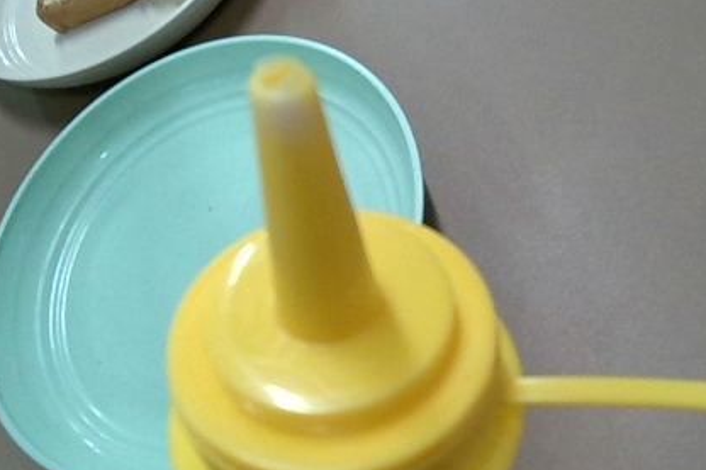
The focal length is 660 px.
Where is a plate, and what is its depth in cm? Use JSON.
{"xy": [145, 187], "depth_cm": 30.2}
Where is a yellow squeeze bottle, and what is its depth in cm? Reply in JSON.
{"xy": [345, 416], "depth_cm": 6.1}
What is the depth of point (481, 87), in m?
0.282
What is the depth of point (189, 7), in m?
0.315
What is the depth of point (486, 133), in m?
0.272
